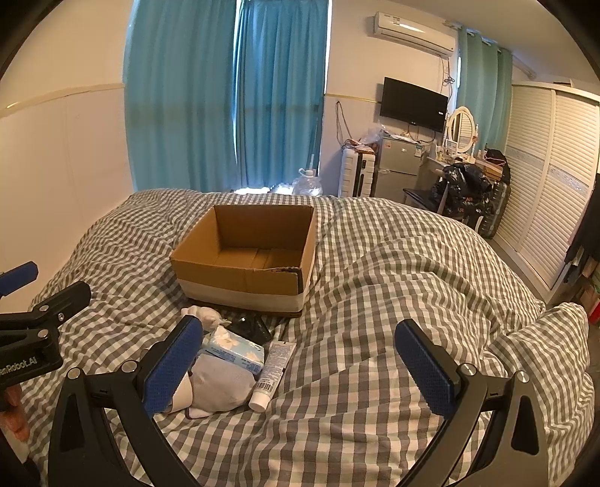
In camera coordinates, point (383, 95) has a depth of 180.1 centimetres.
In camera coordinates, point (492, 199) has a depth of 114.2 centimetres.
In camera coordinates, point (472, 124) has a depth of 171.0 centimetres.
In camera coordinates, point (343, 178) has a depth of 199.2 centimetres.
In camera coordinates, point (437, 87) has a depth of 165.5 centimetres.
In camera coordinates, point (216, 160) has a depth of 190.5 centimetres.
